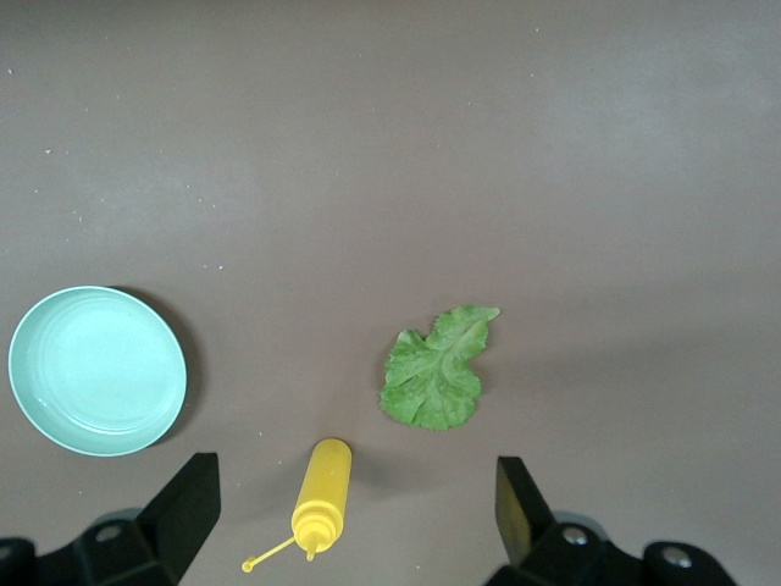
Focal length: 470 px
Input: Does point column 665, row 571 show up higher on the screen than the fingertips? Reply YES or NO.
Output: NO.
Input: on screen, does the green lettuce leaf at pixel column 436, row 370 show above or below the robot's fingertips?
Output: Above.
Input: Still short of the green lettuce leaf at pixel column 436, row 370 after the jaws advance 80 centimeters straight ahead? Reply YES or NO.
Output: NO.
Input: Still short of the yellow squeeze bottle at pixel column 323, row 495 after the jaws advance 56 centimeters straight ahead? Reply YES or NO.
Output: NO.
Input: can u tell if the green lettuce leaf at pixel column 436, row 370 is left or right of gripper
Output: Right.
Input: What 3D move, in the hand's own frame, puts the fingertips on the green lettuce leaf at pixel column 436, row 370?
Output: Right 2.5 inches, down 2.7 inches, forward 14.5 inches.
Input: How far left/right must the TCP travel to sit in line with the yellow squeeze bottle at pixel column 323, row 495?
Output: Left 2.1 inches.
